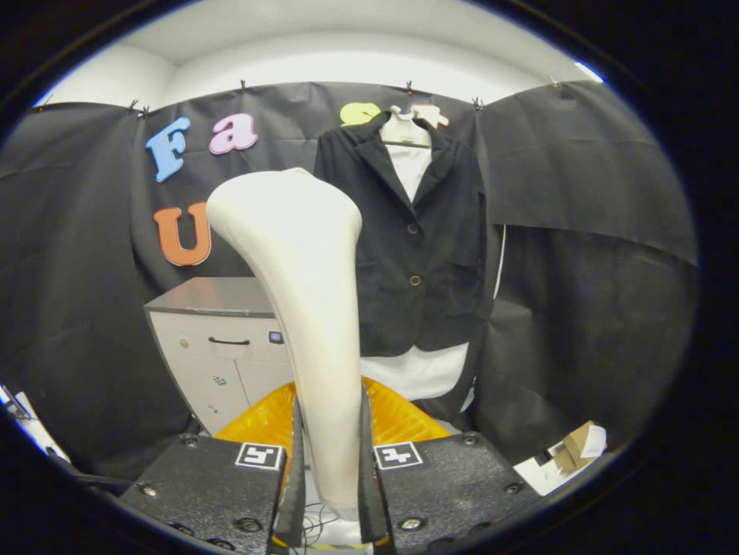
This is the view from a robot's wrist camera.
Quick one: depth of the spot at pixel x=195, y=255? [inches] 32.3 inches
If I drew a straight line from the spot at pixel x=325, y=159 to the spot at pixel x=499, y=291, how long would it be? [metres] 1.007 metres
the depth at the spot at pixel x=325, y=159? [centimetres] 47.2 centimetres
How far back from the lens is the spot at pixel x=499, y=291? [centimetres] 107.4 centimetres
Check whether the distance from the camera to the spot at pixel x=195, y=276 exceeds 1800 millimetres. no
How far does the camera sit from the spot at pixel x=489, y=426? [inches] 37.3 inches
